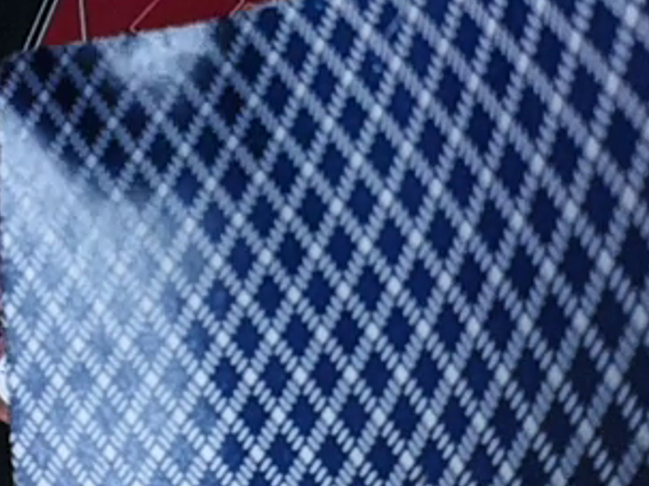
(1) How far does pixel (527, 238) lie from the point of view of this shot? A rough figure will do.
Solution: 5 centimetres
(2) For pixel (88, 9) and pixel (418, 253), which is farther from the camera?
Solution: pixel (88, 9)
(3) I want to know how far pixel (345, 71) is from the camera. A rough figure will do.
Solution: 5 centimetres
